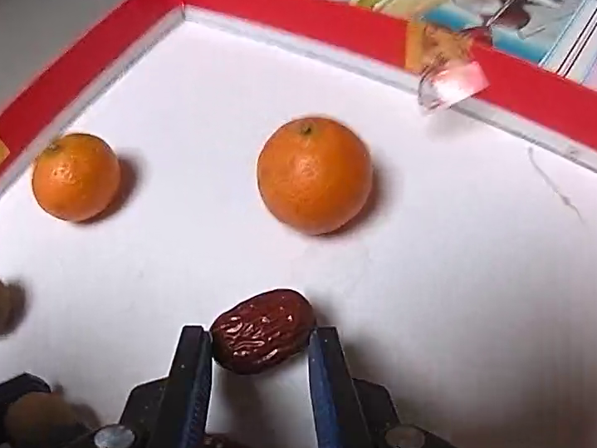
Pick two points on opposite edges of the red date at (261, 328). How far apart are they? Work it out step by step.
Actual size ≈ 1.8 cm
Endpoints: (247, 299), (279, 364)
Apparent size = √((279 - 247)² + (364 - 299)²) = 72 px
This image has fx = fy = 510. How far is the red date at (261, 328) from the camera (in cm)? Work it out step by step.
Depth = focal length · actual size / apparent size = 510 · 1.8 / 72 = 12.8 cm
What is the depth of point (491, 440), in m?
0.109
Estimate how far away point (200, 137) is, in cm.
19.1
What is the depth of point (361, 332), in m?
0.134
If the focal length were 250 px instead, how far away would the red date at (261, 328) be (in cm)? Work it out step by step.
Depth = focal length · actual size / apparent size = 250 · 1.8 / 72 = 6.2 cm
